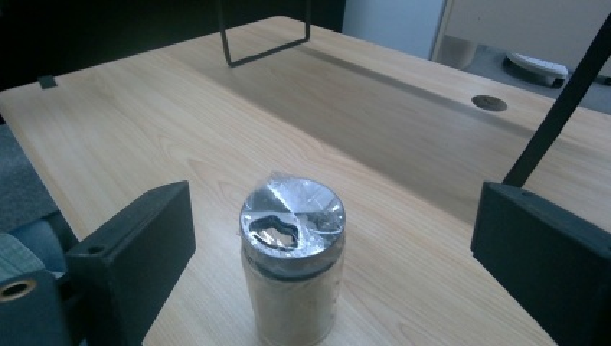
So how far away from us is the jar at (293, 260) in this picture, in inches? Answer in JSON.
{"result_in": 6.4}

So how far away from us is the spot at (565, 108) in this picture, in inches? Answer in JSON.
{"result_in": 10.0}

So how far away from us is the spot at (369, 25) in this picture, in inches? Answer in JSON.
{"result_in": 76.3}

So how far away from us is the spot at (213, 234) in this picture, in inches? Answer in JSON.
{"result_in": 11.9}

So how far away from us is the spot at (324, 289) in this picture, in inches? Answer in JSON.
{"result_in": 7.4}

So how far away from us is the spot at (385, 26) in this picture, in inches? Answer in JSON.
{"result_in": 73.2}

